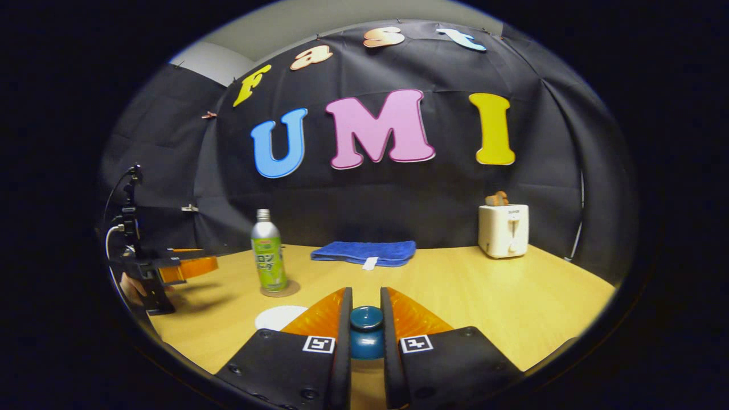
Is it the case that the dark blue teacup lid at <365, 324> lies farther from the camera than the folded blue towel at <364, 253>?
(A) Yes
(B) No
(B) No
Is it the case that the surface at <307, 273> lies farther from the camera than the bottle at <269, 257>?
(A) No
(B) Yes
(B) Yes
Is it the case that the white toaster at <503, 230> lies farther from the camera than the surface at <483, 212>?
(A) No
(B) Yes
(A) No
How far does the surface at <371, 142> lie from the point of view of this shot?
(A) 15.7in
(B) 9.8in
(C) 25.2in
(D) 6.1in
(C) 25.2in
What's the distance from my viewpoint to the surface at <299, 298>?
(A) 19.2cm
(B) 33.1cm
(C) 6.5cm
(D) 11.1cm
(B) 33.1cm
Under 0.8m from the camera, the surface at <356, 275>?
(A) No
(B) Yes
(B) Yes
